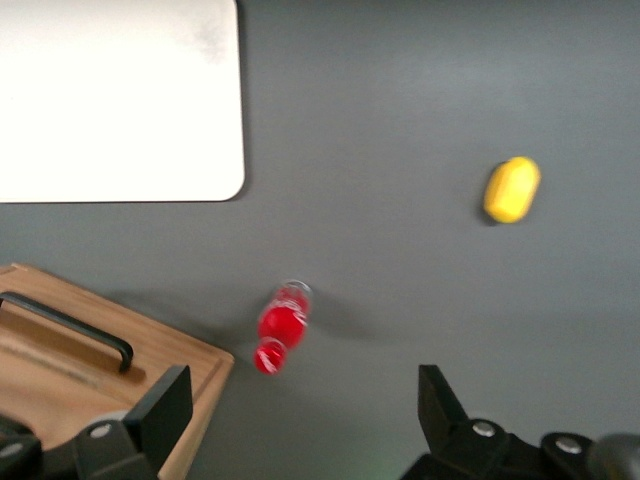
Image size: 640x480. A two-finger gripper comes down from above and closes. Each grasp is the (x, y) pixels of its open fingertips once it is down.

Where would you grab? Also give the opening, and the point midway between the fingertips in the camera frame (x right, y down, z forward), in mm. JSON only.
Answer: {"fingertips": [[243, 362], [303, 332]], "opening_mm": 72, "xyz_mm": [-52, 109, 392]}

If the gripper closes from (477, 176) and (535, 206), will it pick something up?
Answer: Yes

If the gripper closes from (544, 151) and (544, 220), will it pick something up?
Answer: No

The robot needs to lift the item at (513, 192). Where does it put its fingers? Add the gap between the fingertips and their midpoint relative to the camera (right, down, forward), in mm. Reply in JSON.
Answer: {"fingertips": [[507, 154], [507, 223]], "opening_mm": 88, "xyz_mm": [233, -65, 489]}

